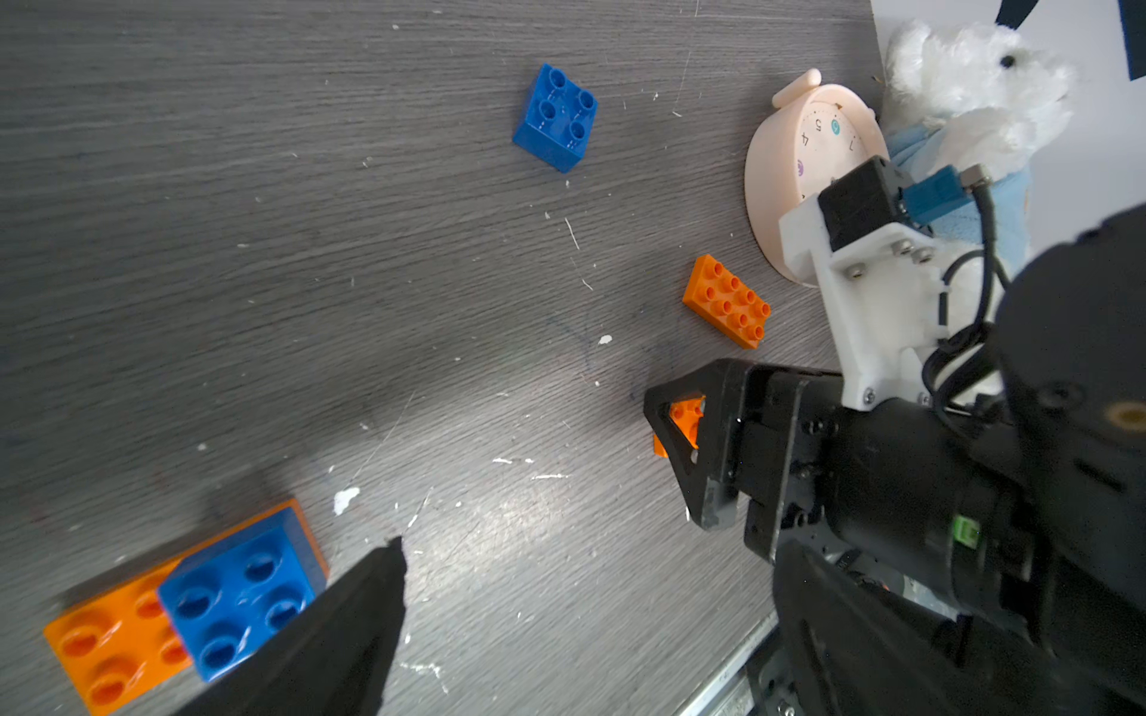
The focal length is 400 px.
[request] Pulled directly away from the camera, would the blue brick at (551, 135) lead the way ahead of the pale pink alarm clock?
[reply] no
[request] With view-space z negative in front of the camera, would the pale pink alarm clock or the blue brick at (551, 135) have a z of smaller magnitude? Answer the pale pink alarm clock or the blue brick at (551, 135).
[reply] the blue brick
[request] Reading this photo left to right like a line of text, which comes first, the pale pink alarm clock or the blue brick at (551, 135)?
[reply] the blue brick
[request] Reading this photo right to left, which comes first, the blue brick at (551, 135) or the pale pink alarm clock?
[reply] the pale pink alarm clock
